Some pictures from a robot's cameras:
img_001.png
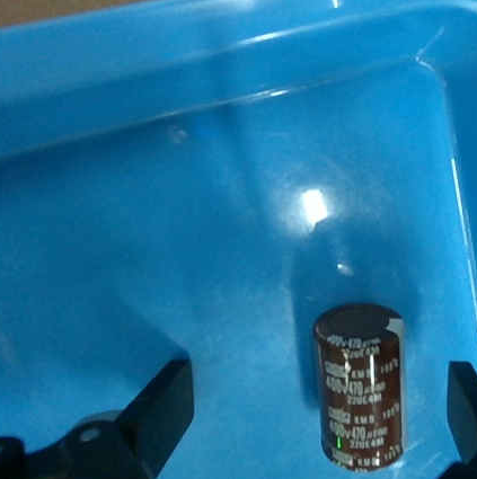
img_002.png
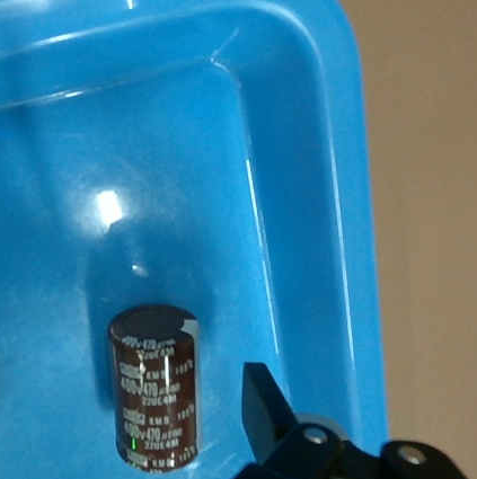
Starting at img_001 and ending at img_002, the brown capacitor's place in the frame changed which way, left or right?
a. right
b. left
b
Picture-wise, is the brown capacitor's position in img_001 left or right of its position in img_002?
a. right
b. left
a
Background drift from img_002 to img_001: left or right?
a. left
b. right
b
